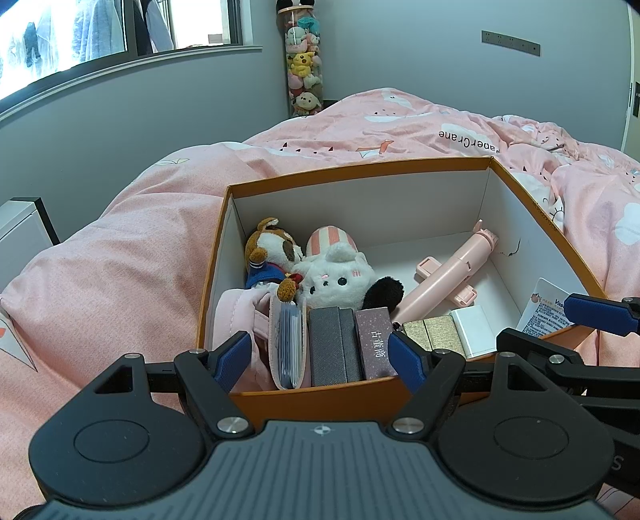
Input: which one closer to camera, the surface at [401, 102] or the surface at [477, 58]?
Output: That would be the surface at [401, 102].
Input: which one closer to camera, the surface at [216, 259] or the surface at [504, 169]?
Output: That would be the surface at [216, 259].
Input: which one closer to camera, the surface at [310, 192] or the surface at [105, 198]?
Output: That would be the surface at [310, 192].
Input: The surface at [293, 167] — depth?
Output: Depth: 449 mm.
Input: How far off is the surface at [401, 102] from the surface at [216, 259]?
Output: approx 1188 mm
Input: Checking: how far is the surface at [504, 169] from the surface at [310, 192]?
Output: Roughly 215 mm in a straight line.
